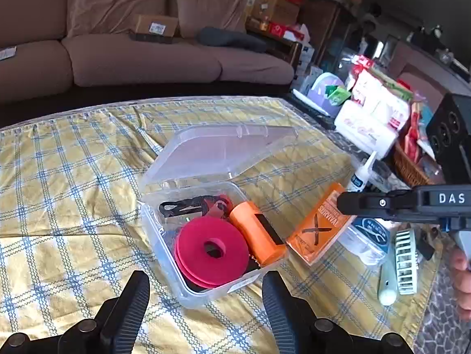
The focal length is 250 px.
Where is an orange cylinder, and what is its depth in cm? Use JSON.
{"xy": [267, 247], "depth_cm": 20.0}
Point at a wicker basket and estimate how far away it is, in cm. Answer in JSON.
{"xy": [407, 170], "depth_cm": 46.7}
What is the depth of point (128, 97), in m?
0.835
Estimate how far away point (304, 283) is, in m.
0.223
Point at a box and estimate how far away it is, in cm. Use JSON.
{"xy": [280, 11], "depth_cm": 156.0}
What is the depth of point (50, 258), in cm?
17.2
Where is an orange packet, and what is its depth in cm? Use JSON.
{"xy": [324, 225], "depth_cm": 19.5}
